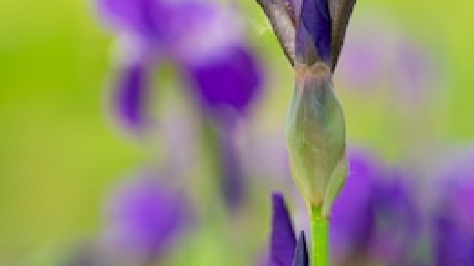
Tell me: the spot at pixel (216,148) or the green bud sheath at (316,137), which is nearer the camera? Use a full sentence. Weighing the spot at pixel (216,148) against the green bud sheath at (316,137) for camera distance, the nearer is the green bud sheath at (316,137).
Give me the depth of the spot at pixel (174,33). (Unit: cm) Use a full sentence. Looking through the camera, the spot at pixel (174,33) is about 80.7 centimeters away.
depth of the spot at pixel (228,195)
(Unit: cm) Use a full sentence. From the lens, the spot at pixel (228,195) is about 83.0 centimeters away.
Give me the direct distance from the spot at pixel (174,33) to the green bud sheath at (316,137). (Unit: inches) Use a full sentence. As the crow flies, the spot at pixel (174,33) to the green bud sheath at (316,137) is 11.9 inches.
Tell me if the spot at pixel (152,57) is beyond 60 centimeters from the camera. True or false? True
